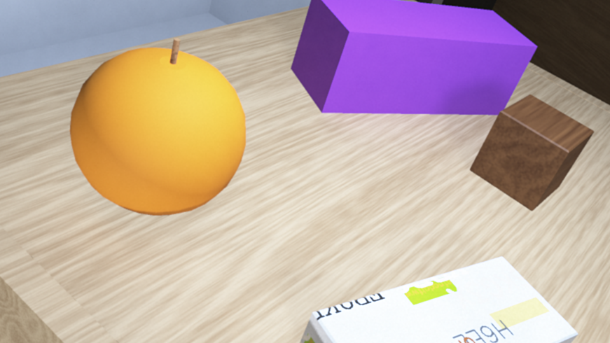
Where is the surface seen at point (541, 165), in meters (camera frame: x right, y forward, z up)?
(0.127, 0.353, 0.003)

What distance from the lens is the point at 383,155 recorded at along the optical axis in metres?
0.370

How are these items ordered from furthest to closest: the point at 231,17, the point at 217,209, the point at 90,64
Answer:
1. the point at 231,17
2. the point at 90,64
3. the point at 217,209

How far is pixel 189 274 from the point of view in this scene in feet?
0.851

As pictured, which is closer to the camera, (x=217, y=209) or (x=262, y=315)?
(x=262, y=315)

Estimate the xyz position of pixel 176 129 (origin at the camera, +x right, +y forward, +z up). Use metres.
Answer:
(-0.047, 0.241, 0.015)

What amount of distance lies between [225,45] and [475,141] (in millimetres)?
170

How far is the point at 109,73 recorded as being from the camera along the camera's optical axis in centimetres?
24.9

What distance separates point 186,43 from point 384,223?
0.179 metres

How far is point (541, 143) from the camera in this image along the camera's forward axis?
1.147 feet

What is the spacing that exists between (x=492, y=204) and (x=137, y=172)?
203 millimetres

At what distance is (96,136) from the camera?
243mm

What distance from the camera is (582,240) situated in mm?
356

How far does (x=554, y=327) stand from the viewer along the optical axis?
10.30 inches

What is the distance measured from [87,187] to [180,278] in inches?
2.46

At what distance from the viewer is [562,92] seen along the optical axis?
518mm

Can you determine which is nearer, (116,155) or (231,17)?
(116,155)
